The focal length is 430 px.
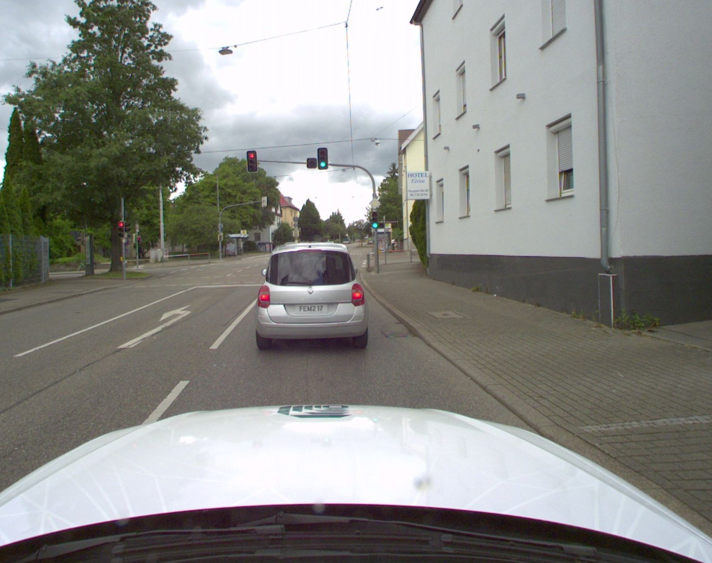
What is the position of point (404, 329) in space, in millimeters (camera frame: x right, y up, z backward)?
(812, -813, -7970)

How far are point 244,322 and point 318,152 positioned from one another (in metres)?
13.8

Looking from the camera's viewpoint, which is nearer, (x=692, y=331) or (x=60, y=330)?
(x=692, y=331)

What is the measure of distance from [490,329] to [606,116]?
3.70 meters

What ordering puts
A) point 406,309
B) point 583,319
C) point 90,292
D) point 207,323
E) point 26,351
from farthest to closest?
point 90,292 → point 406,309 → point 207,323 → point 583,319 → point 26,351

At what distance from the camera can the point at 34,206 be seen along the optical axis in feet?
62.5

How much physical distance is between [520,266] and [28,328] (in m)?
10.7

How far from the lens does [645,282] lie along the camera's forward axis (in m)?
7.05

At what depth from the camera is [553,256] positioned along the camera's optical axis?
8669mm

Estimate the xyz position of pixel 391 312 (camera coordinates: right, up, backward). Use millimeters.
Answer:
(694, -630, -9645)

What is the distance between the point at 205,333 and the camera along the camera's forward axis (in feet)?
24.1

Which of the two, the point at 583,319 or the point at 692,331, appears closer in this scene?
the point at 692,331

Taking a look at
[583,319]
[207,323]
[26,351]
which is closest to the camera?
[26,351]

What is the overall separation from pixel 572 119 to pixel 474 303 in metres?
4.11

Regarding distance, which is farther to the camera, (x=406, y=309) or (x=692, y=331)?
(x=406, y=309)

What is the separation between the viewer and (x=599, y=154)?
7.04m

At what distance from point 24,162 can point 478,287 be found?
2188 cm

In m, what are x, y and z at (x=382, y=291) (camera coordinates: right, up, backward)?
(0.68, -0.27, -12.92)

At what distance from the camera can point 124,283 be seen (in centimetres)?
1934

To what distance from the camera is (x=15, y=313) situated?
1086 centimetres

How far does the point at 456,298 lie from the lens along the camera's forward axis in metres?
10.8

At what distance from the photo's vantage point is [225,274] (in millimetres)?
23421

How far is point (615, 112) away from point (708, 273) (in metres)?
2.76
